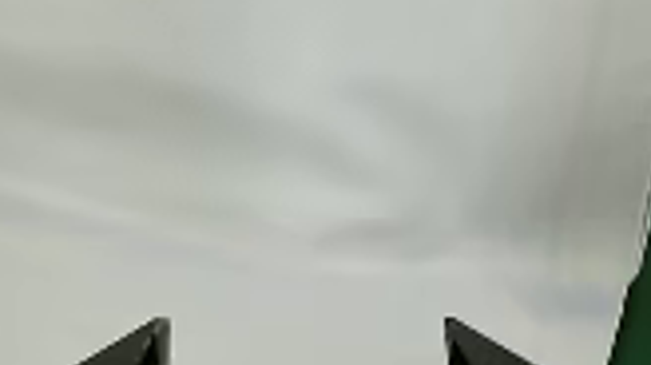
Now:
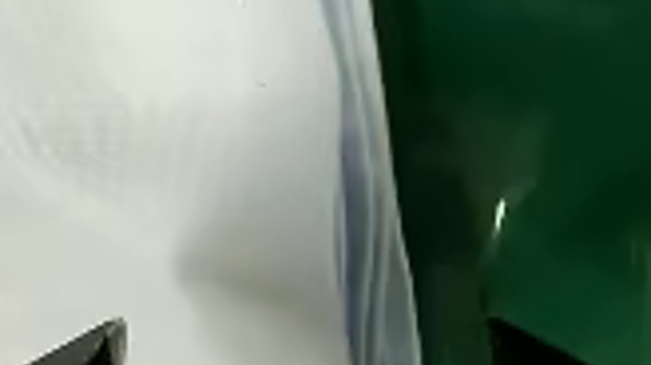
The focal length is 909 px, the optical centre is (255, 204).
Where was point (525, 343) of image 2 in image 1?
on the gripper
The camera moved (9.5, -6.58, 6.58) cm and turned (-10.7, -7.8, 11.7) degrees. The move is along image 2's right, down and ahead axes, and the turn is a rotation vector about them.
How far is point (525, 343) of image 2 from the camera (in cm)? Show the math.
Match in image 1: it moves with the camera, so can't triangulate
Depth by eye: about 15.0 cm
